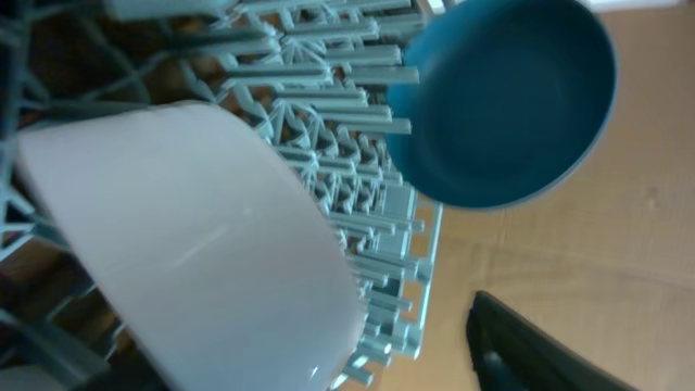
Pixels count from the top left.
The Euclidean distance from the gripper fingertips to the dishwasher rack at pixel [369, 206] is 39.4 centimeters.
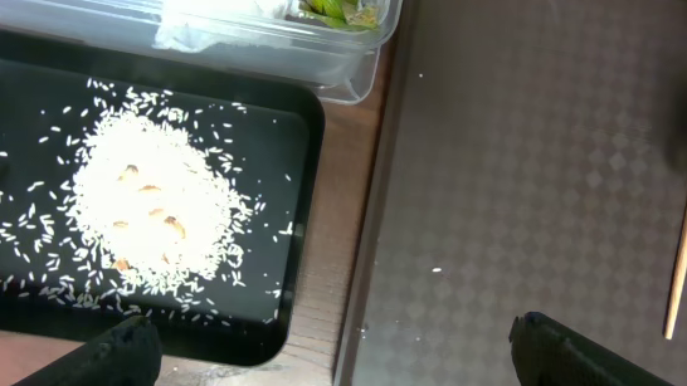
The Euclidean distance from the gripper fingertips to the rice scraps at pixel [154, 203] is 24.3 centimeters.
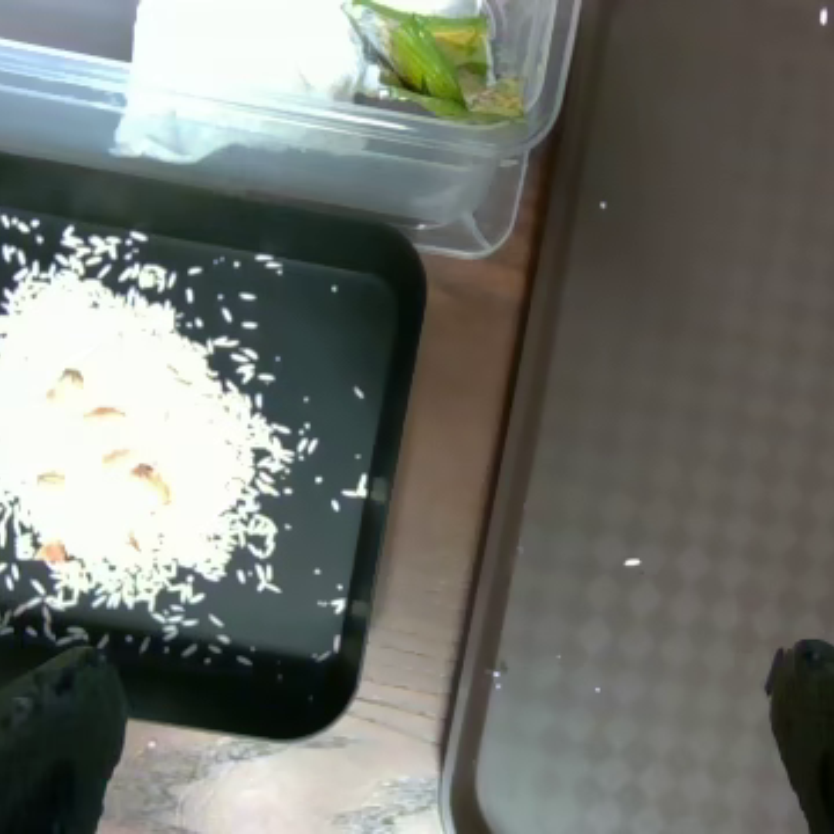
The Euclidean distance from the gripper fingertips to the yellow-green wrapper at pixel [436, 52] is 18.0 centimeters.
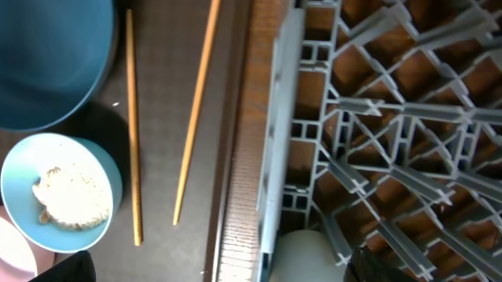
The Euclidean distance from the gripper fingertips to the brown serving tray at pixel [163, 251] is 25.7 centimeters.
